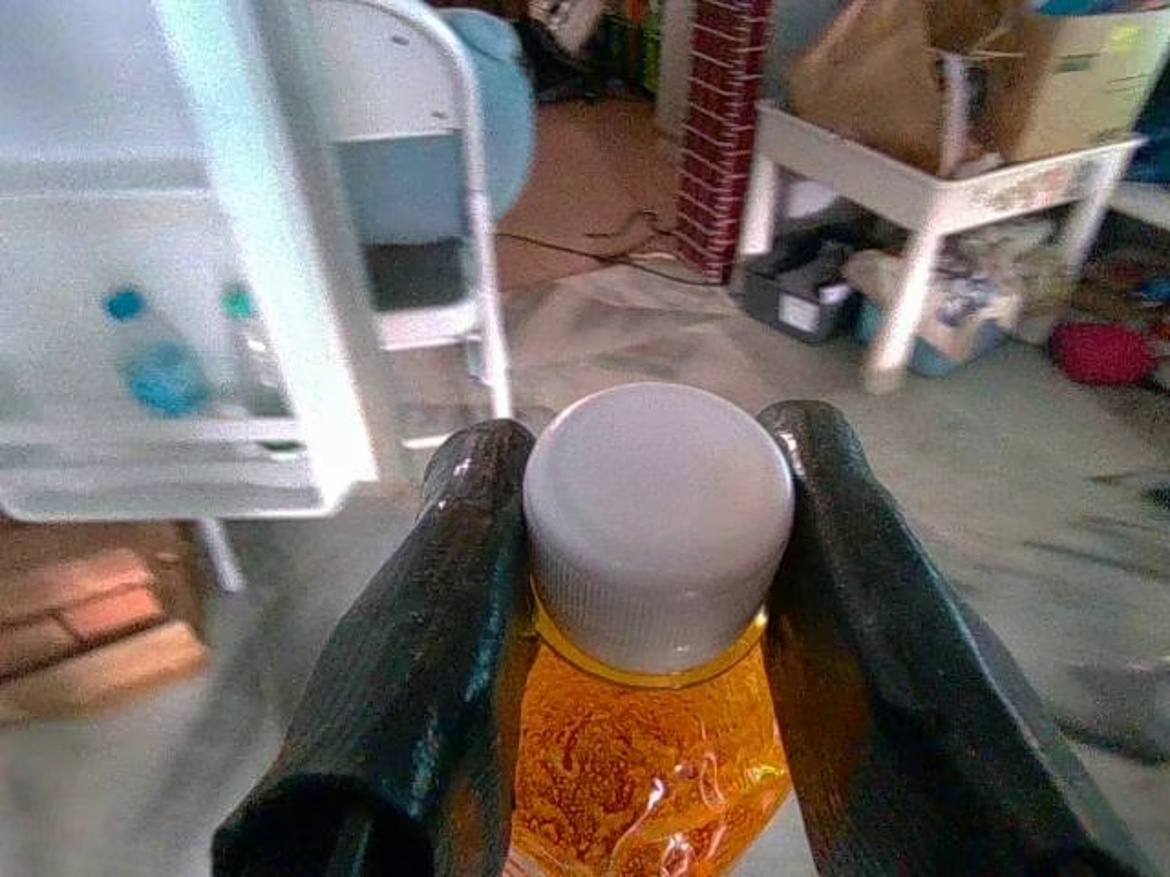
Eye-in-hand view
Input: After a left-right flip of the image, is the bottle near x=159, y=369 to the right or left of the white cap near x=655, y=488?
Output: Right.
Input: Splitting the picture with one vertical line so the white cap near x=655, y=488 and the bottle near x=159, y=369 land on different sides, which side gets the bottle near x=159, y=369: right or left?
Output: Left.
Input: If this were one lens of a stereo pair, which would show the smaller disparity between left and right images: the bottle near x=159, y=369 or the white cap near x=655, y=488?
Output: The bottle.
Input: If the white cap near x=655, y=488 rested centered on top of the bottle near x=159, y=369, would it hide the bottle near x=159, y=369 from a camera looking straight down?
Output: No.
Input: Suppose you set the bottle near x=159, y=369 and the white cap near x=655, y=488 one over the other. Which one could be fully concealed beneath the other, the white cap near x=655, y=488 or the bottle near x=159, y=369?
Output: The white cap.
Input: If the white cap near x=655, y=488 were picked up and set down right beside the bottle near x=159, y=369, would it have moved mostly toward the camera or away from the camera?
Output: Away from the camera.
